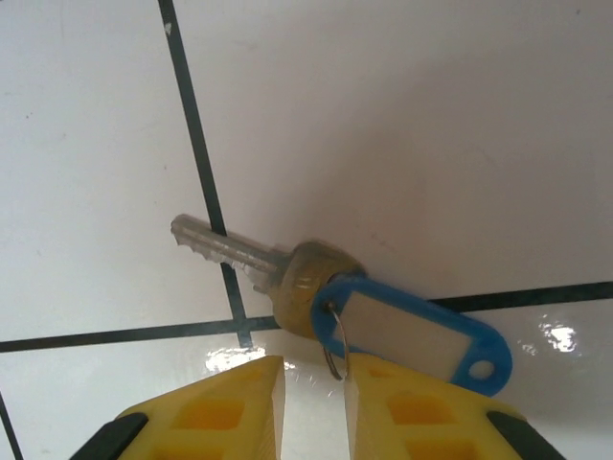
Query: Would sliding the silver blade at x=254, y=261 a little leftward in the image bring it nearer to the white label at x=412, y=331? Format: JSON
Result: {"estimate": "no"}
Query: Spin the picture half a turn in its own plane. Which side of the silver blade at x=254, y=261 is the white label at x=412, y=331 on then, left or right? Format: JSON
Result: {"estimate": "left"}
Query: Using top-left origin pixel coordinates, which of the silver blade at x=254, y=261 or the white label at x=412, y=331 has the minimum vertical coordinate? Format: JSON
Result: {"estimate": "the silver blade"}
